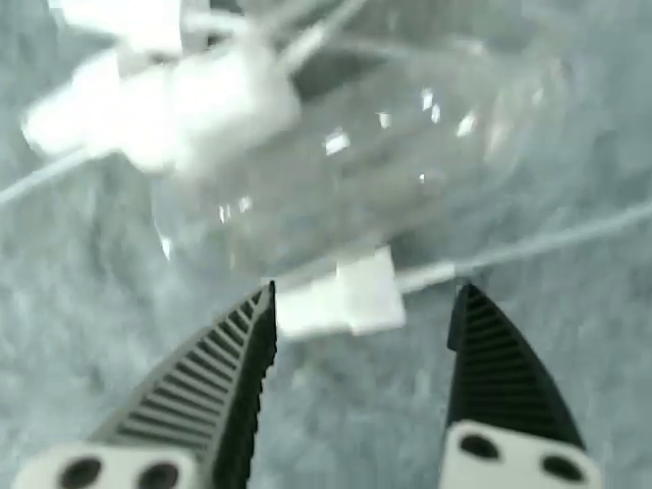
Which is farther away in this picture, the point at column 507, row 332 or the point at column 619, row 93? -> The point at column 619, row 93.
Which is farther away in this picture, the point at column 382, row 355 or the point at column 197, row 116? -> The point at column 382, row 355.
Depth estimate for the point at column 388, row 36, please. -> Approximately 0.133 meters.
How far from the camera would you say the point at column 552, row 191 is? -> Approximately 0.136 meters.
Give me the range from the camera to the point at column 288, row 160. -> Approximately 0.141 meters.
